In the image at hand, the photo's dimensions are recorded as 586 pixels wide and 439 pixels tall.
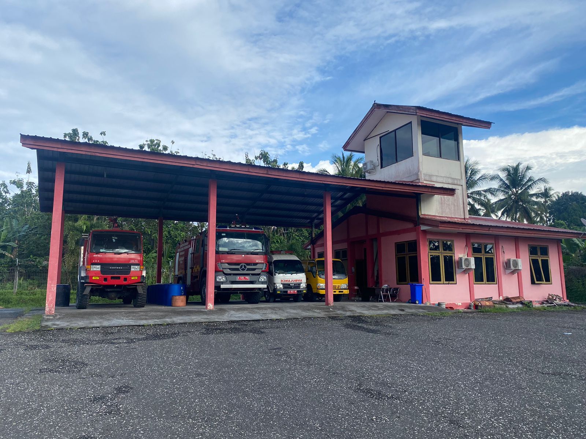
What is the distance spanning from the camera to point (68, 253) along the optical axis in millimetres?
25828

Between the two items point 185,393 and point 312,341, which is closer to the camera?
point 185,393

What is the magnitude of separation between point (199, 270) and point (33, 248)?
17624mm

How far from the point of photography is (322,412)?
4.59 metres

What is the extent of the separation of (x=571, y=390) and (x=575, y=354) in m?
2.76

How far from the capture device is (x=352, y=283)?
21.8 m

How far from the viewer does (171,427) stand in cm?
413

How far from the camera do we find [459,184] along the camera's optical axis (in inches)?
778

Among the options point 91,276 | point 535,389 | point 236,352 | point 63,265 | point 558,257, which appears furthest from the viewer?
point 63,265

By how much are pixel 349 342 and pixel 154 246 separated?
983 inches

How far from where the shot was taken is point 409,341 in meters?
8.69

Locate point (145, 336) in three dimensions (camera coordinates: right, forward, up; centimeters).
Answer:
(-311, 876, -247)

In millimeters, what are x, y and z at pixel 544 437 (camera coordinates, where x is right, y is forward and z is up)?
(2424, 4008, -2103)

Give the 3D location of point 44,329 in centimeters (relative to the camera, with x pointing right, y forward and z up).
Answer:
(-560, 935, -248)

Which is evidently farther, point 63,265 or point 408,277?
point 63,265

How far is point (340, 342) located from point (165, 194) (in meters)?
10.6

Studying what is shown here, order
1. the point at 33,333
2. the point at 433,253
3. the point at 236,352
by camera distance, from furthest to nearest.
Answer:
1. the point at 433,253
2. the point at 33,333
3. the point at 236,352

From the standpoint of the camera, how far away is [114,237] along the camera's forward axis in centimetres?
1341

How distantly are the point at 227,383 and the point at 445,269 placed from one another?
14.1 metres

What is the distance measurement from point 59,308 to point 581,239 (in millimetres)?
28184

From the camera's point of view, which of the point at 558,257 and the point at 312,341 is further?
the point at 558,257

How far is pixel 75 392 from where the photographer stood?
5078mm

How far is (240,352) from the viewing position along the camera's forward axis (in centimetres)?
733
